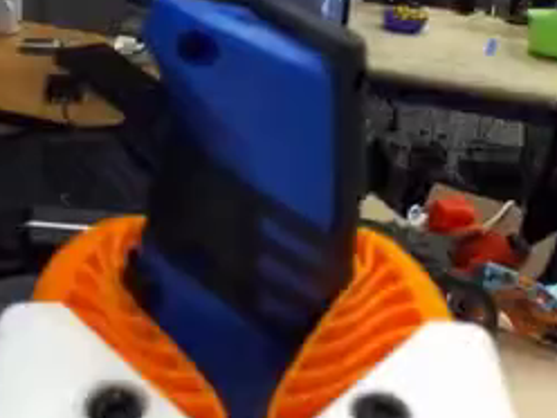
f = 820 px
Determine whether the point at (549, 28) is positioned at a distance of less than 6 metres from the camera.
Yes.

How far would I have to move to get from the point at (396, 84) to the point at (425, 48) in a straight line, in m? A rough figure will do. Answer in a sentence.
The real-world distance between the point at (396, 84) and the point at (425, 48) is approximately 0.3 metres.

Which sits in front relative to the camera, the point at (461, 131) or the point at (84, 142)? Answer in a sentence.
Comparing the point at (461, 131) with the point at (84, 142), the nearer to the camera is the point at (84, 142).

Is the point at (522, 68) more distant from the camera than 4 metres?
No.

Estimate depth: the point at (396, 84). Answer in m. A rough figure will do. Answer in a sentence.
Seen from the camera, the point at (396, 84) lies at a depth of 2.1 metres.

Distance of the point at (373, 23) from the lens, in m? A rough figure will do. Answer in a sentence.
The point at (373, 23) has a depth from the camera of 2.5 metres.

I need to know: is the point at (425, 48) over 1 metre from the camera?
Yes.

